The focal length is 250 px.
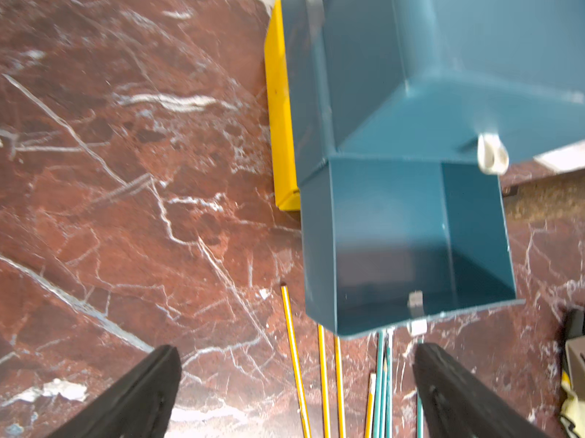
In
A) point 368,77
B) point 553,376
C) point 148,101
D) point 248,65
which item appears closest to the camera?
point 368,77

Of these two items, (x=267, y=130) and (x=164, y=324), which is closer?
(x=164, y=324)

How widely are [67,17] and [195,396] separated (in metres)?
0.39

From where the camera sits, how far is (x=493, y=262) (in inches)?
9.27

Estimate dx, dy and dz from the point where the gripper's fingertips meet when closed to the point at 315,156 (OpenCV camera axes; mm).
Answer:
(15, -93, 84)

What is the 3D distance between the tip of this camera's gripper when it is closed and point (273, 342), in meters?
0.20

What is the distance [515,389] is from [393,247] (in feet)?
1.15

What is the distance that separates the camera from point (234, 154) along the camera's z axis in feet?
0.97

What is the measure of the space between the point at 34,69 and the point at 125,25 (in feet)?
0.33

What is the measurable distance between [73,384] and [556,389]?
2.209 feet

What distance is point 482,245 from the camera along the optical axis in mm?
245

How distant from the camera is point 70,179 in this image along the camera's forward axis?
24.0cm

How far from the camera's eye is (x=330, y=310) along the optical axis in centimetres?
16.7

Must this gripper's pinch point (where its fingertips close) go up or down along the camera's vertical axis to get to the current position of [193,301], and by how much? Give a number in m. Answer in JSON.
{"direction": "down", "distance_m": 0.030}

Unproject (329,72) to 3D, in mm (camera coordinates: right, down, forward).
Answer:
(25, -91, 161)

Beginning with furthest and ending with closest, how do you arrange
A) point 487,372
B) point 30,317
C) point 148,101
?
point 487,372, point 148,101, point 30,317

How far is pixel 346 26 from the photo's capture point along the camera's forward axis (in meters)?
0.14

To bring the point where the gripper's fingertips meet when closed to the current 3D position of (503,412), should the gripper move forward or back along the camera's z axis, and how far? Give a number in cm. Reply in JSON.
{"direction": "back", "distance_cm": 3.6}

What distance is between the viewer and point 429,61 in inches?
3.79

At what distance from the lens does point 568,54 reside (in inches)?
5.40

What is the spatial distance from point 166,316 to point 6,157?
19.9 centimetres

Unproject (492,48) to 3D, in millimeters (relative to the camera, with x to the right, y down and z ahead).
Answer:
(92, -74, 112)

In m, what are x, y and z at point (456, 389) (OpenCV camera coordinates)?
(0.047, 0.046, 0.070)

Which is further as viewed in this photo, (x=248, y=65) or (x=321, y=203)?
(x=248, y=65)

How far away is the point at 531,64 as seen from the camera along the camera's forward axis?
0.398ft

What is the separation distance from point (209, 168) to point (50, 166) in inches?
5.62

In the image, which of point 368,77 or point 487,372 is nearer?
point 368,77
